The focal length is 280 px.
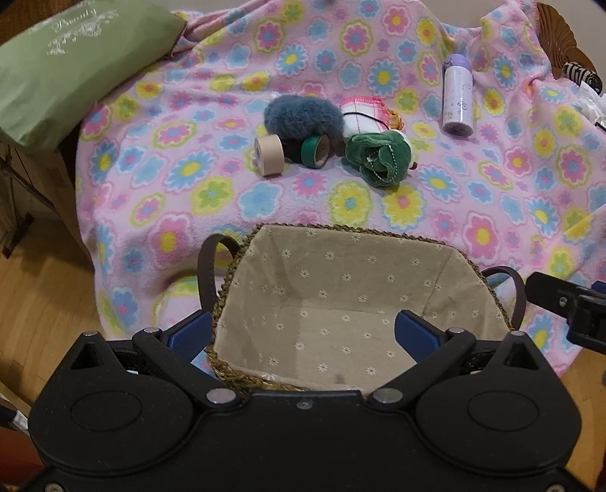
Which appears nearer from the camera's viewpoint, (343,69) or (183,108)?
(183,108)

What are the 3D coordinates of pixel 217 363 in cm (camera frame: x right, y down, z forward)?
(-5.5, 7.2, 15.7)

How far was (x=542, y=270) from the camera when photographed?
266mm

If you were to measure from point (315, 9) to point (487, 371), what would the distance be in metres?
0.629

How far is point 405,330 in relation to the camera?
126 millimetres

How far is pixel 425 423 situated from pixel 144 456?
0.057 meters

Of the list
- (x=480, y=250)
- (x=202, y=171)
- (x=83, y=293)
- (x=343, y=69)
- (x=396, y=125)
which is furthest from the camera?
(x=83, y=293)

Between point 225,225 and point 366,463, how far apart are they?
11.24 inches

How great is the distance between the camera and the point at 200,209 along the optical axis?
305 mm

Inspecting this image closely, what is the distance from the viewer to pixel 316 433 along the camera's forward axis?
0.048 meters

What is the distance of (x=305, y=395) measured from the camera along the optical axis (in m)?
0.061

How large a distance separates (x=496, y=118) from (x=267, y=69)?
49.1cm

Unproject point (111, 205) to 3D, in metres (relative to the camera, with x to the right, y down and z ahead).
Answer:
(-0.260, -0.055, 0.310)

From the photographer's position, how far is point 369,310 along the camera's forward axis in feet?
1.048

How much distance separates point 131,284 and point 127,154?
0.680 ft

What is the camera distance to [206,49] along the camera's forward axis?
18.77 inches

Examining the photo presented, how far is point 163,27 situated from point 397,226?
60.5 cm

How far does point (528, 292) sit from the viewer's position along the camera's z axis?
19.4 centimetres

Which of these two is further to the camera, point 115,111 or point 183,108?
point 183,108

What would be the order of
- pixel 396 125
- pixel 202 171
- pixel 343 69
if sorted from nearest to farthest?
pixel 202 171
pixel 396 125
pixel 343 69

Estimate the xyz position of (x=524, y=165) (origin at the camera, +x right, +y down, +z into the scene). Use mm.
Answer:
(402, -149, 389)

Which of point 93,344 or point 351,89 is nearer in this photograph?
point 93,344

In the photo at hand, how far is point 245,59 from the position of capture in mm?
491
